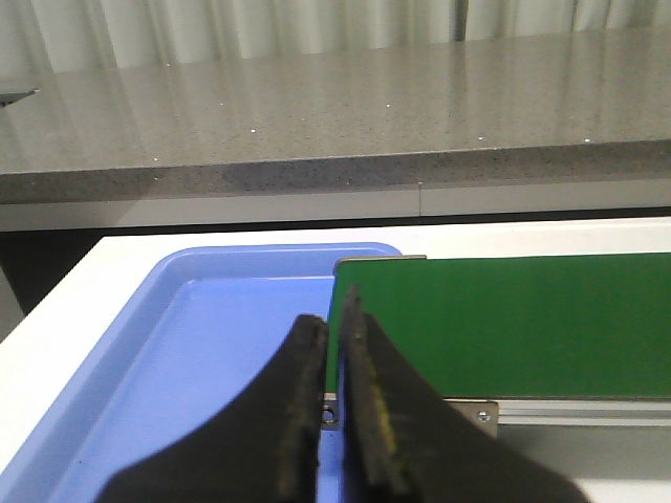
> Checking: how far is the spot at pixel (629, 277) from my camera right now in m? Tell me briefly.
The depth of the spot at pixel (629, 277) is 0.389 m.
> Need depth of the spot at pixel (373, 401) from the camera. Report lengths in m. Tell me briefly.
The spot at pixel (373, 401) has a depth from the camera of 0.076 m.
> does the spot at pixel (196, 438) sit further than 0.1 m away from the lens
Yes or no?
no
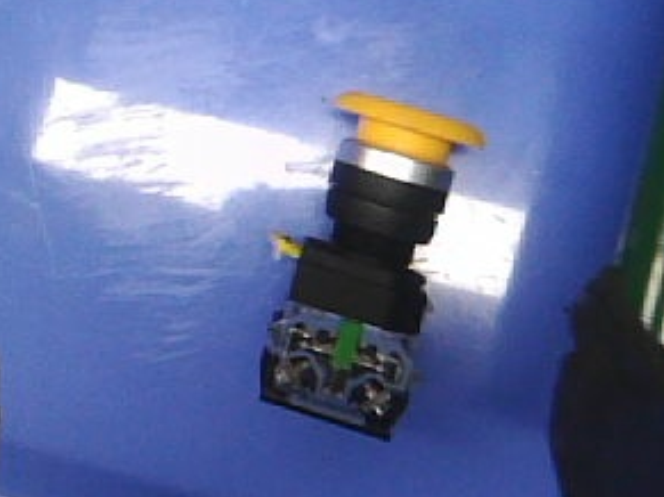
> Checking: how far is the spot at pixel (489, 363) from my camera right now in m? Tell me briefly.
The depth of the spot at pixel (489, 363) is 0.296 m.
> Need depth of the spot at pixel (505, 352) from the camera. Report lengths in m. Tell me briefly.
The spot at pixel (505, 352) has a depth from the camera of 0.296 m.
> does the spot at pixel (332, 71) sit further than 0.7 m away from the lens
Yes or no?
no
